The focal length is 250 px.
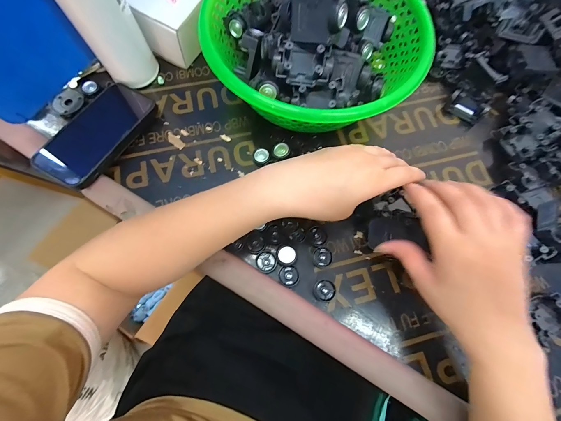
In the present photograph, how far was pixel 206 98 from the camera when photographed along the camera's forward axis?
359 millimetres

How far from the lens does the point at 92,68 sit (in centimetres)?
35.6

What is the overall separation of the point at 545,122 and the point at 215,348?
1.793 ft

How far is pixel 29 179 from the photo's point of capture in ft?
2.35

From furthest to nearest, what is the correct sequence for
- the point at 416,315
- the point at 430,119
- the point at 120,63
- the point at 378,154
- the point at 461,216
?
the point at 430,119 > the point at 120,63 > the point at 416,315 > the point at 378,154 > the point at 461,216

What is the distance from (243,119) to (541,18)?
0.43 meters

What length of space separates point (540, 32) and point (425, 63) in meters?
0.23

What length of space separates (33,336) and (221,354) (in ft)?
0.73

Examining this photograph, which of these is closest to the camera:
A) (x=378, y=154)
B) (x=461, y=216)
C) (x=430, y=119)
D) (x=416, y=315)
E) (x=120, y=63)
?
(x=461, y=216)

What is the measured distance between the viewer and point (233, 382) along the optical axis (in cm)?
33.2

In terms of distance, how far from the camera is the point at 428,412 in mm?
240

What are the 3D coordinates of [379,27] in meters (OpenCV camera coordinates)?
(0.121, -0.225, 0.309)

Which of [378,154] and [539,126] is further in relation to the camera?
[539,126]

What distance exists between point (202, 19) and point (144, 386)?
0.47m

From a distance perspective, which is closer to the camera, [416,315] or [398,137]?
[416,315]

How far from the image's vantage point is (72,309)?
0.21 m

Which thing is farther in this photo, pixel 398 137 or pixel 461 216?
pixel 398 137

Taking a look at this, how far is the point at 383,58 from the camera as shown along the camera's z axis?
0.35 m

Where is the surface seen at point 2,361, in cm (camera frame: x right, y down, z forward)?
(-17.5, 9.5, 15.8)

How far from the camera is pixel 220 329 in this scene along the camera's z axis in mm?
360

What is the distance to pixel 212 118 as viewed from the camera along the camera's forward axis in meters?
0.35

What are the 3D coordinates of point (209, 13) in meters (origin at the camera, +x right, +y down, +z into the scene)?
(-0.080, -0.221, 0.282)

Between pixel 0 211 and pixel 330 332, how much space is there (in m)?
1.49
